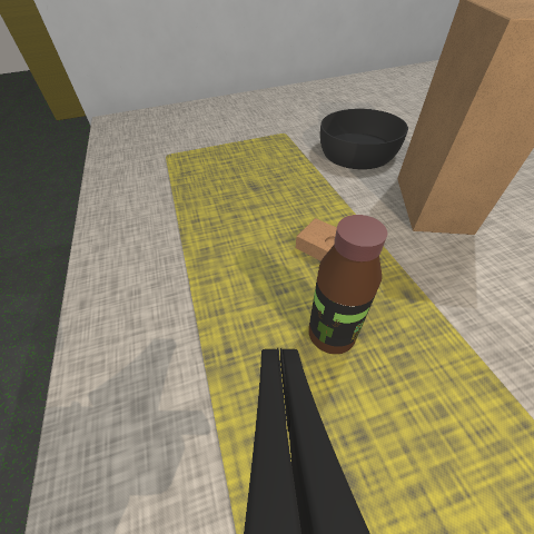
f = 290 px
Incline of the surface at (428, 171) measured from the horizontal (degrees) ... 90
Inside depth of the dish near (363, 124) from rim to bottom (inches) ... 1.5
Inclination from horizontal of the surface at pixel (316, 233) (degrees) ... 0
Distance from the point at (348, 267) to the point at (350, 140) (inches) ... 16.3
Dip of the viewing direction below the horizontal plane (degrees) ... 48
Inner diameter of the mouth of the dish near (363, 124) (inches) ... 5.1
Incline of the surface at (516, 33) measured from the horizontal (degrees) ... 90
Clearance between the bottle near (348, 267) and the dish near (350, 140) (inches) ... 10.7
